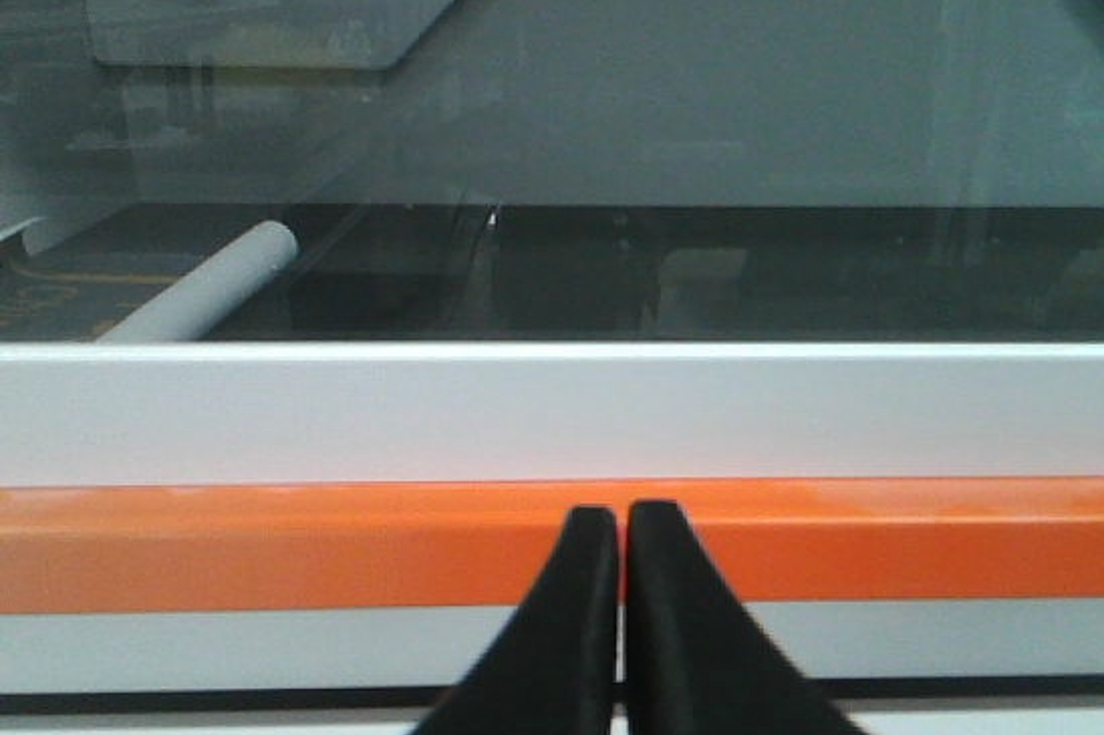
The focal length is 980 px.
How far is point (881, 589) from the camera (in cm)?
24.9
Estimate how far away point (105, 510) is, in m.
0.24
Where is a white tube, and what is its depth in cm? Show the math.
Position in the image: (234, 272)
Opposite edges: (186, 274), (218, 319)
Apparent size = √((218 − 186)² + (319 − 274)²) = 55 px
Physical size ≈ 3.4 cm
Distance from the camera = focal length × physical size / apparent size = 980 × 3.4 / 55 = 60.6 cm
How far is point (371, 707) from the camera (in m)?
0.28
